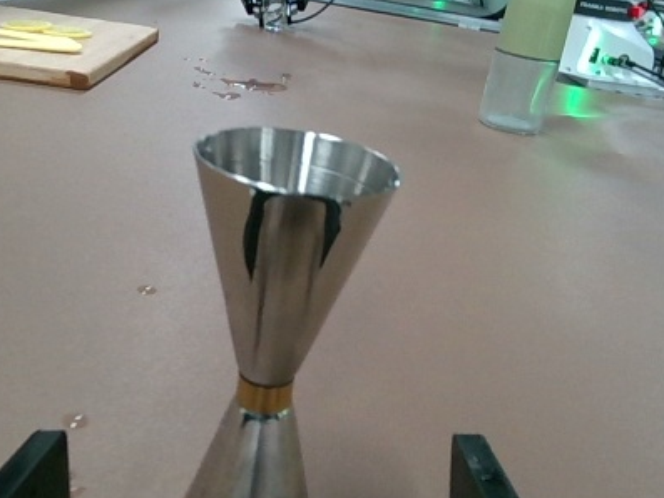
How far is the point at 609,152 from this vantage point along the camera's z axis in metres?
0.702

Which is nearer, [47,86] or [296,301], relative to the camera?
[296,301]

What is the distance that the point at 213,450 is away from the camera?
0.187 metres

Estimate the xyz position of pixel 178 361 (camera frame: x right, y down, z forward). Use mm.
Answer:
(-61, 45, 259)

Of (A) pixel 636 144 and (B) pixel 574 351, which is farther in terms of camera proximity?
(A) pixel 636 144

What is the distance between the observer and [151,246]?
0.340 m

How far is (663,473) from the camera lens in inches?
9.89

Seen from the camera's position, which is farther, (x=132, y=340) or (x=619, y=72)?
(x=619, y=72)

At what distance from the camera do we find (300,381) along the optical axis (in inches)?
10.28

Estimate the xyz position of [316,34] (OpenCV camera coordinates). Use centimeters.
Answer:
(-2.8, -40.2, 118.6)

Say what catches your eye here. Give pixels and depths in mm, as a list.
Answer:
- jigger (280,345): 159 mm

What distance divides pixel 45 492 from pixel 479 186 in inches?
17.28

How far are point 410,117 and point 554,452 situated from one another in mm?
499

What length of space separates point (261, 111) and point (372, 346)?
39.0 cm

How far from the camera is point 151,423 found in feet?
0.740

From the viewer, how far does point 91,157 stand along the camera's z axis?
0.441 metres

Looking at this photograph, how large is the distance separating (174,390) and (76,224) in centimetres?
14.7

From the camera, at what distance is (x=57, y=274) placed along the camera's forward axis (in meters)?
0.299
